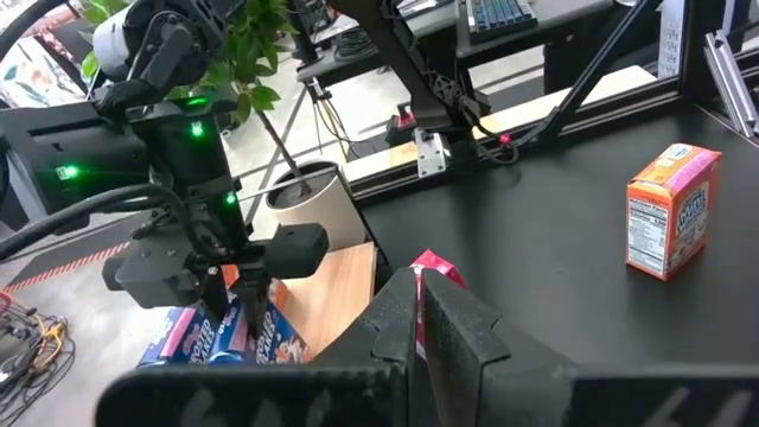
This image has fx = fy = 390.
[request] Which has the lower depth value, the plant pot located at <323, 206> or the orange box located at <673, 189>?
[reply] the orange box
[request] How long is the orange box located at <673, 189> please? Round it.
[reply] 0.14 metres
